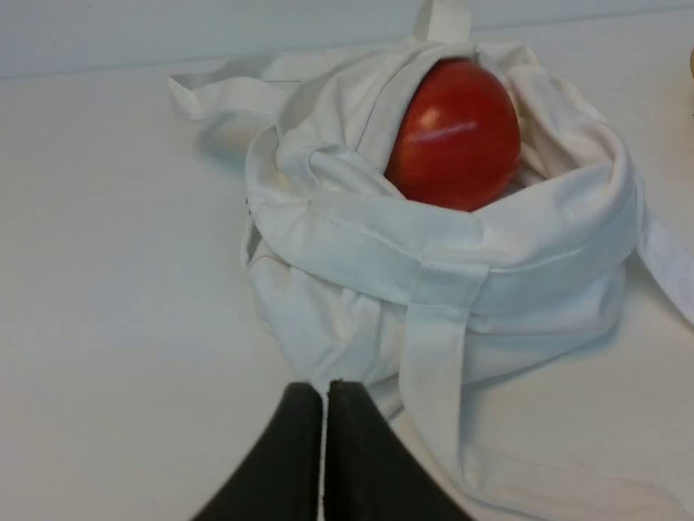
What's the camera's distance to the bag at (365, 254)? Give it in cm. Answer: ~26.1 cm
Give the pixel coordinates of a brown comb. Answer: No brown comb in view, so I can't say.
